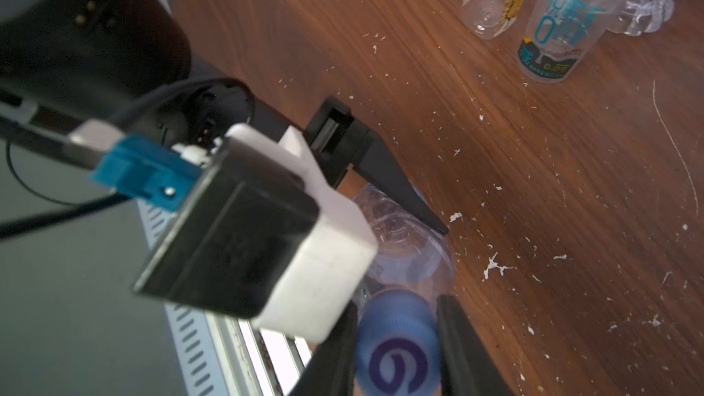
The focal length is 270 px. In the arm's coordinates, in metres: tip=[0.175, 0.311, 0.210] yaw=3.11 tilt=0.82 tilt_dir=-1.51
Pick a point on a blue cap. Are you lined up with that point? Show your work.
Blue cap: at (397, 351)
Where the gripper would land, going straight down: (387, 312)
Error right in the image ~ 0.005 m
Error up in the image ~ -0.006 m
Image right, in the arm's axes = (cos(yaw), sin(yaw)) = (cos(3.11), sin(3.11)) = (-1.000, 0.032)
Image up, in the arm's axes = (-sin(yaw), cos(yaw)) = (-0.032, -1.000)
Move = error right * image right + error up * image up = 0.005 * (-1.000, 0.032) + (-0.006) * (-0.032, -1.000) = (-0.005, 0.006) m
New position = tip + move = (0.175, 0.311) + (-0.005, 0.006) = (0.170, 0.317) m
Length of the move = sqrt((-0.005)**2 + 0.006**2) = 0.008 m
Lined up (within 0.02 m)? 0.008 < 0.02, so yes
